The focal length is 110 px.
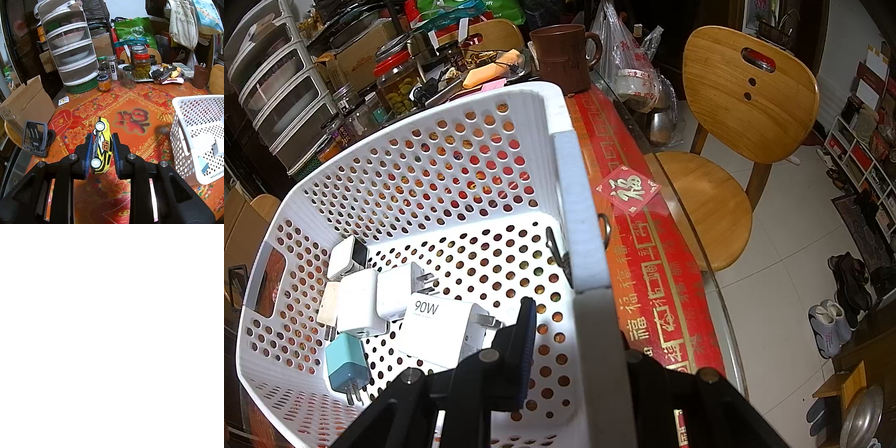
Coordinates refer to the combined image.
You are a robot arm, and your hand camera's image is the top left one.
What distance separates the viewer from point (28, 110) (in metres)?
0.313

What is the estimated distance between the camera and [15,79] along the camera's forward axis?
1.027 m

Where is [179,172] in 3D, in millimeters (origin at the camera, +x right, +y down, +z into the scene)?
(161, 140, 181)

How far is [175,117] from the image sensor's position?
232 mm

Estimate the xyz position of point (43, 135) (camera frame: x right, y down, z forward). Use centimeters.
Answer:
(-22.9, 8.5, 30.0)

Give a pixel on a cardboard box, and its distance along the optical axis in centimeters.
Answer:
(27, 105), 31.0 centimeters

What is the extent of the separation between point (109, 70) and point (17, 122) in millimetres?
517

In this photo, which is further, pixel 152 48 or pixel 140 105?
pixel 152 48

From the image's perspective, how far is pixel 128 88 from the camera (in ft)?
1.778

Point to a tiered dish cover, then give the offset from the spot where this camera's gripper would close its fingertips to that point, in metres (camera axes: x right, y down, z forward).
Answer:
(72, 51), offset (-0.186, -0.340, 0.321)

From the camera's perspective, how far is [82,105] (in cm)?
49.6

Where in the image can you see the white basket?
(208,137)

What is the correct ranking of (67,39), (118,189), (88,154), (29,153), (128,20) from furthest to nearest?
(128,20) > (67,39) > (29,153) > (118,189) > (88,154)

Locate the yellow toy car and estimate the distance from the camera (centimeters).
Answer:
(102,146), 9.9 centimeters

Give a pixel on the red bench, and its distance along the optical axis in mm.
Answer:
(131, 107), 432 mm

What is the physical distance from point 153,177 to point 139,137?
0.264m

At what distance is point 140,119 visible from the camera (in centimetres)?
37.5

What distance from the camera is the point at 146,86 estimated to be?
1.740 feet

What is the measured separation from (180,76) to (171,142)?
1.473 ft

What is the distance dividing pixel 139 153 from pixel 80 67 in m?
0.484

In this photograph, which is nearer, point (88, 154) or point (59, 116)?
point (88, 154)

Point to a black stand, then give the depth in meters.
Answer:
(35,137), 0.294 meters

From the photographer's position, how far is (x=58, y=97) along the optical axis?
1.975 ft
